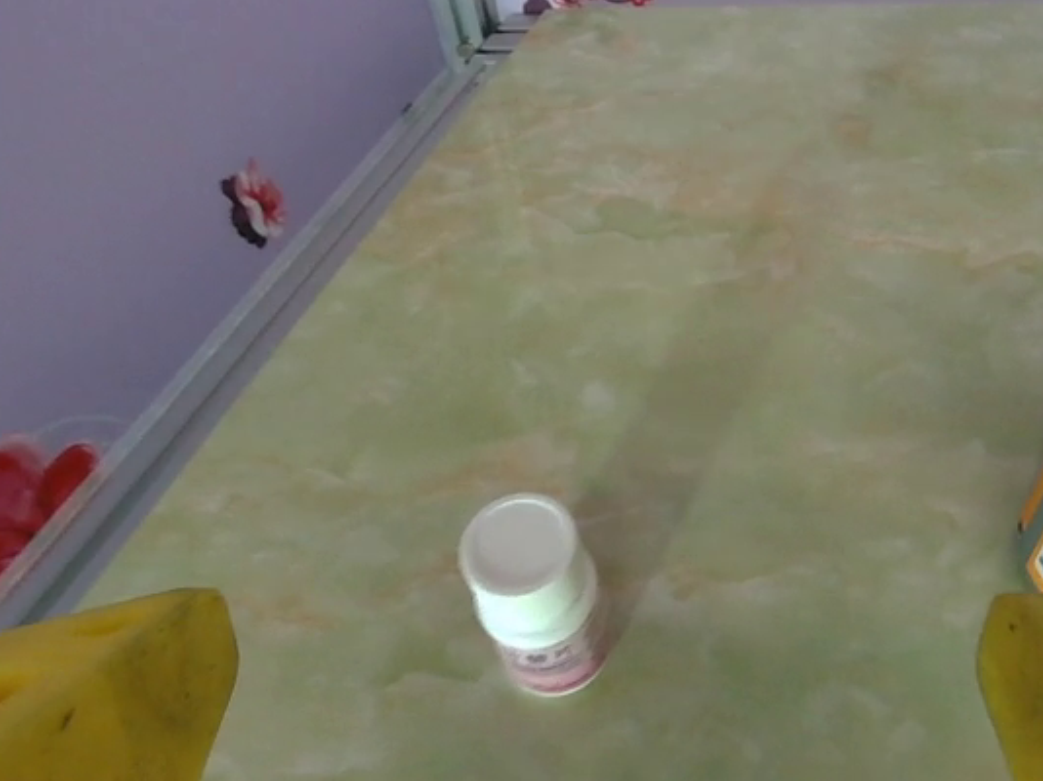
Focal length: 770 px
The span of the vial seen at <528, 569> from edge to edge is 2.7 centimetres.
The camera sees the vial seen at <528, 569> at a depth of 16.0 centimetres.
